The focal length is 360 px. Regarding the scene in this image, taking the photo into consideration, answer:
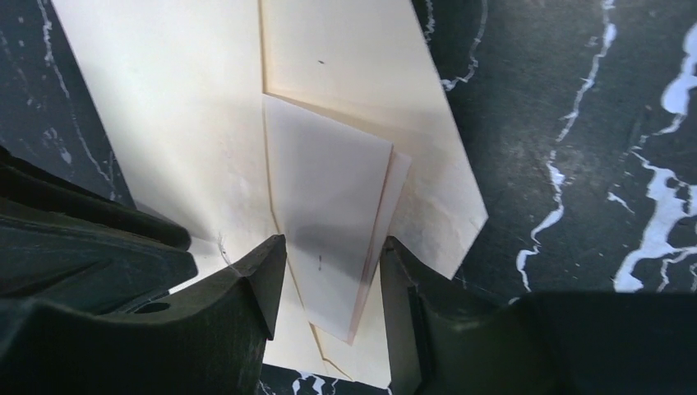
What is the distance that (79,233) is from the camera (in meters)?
0.126

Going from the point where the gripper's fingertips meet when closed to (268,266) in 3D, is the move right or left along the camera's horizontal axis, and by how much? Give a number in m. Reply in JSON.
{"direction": "left", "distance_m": 0.018}

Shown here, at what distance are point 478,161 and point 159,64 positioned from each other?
0.130m

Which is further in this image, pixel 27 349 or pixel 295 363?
pixel 295 363

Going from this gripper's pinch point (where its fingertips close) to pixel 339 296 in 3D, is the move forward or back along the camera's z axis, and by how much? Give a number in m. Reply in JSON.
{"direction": "forward", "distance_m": 0.024}

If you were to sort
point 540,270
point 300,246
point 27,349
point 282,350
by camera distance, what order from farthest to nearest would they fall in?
point 282,350, point 300,246, point 540,270, point 27,349

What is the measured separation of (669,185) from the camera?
0.377 feet

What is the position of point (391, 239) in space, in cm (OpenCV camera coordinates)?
(1.6, 1.4, 13.6)

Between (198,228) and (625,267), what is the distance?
0.604 ft

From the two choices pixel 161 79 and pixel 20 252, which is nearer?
pixel 20 252

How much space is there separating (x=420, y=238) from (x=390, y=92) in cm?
6.0

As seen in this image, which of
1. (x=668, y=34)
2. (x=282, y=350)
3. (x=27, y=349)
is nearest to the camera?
(x=27, y=349)

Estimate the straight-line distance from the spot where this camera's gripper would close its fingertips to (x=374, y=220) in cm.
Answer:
2.1

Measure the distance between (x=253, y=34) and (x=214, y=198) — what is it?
2.97 inches

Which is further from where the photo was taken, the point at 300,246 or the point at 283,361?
the point at 283,361

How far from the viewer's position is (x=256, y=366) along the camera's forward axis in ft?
0.340

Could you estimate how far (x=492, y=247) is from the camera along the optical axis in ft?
0.464

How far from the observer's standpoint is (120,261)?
0.451 ft

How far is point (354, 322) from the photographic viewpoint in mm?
180

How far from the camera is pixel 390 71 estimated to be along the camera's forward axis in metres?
0.120

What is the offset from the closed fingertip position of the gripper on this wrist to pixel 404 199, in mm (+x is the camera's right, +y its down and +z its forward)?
(30, -18, -8)

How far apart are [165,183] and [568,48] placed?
0.559ft

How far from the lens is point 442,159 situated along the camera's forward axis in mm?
130

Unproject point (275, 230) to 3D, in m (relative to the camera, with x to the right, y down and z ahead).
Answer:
(-0.034, 0.014, 0.165)

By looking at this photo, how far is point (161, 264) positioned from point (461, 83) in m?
0.138

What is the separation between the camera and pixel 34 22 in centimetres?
14.9

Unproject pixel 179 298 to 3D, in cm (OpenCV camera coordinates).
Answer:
(-3.9, 2.2, 8.2)
